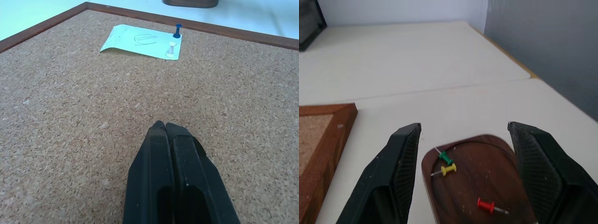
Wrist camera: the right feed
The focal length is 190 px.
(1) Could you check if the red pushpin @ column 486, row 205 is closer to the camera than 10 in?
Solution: Yes
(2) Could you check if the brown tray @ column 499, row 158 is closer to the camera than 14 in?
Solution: Yes
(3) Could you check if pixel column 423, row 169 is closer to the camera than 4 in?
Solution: No
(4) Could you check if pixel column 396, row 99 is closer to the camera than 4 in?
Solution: No
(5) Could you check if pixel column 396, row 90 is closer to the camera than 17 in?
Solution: Yes
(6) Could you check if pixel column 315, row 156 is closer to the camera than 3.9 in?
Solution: No
